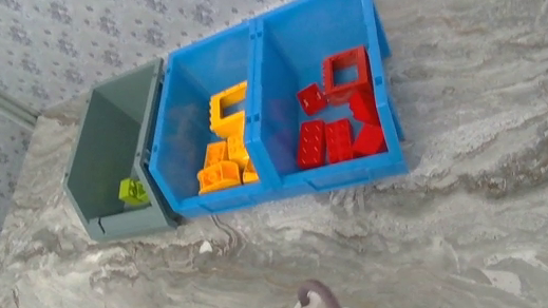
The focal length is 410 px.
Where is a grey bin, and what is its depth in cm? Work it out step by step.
Position in the image: (96, 152)
Opposite edges: (108, 80), (125, 239)
Apparent size = √((125 - 108)² + (239 - 80)²) = 160 px
True size ≈ 26.1 cm
Distance from the camera = focal length × true size / apparent size = 410 × 26.1 / 160 = 66.9 cm
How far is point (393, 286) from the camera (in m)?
0.435
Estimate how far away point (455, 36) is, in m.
0.529
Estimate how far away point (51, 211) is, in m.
0.787
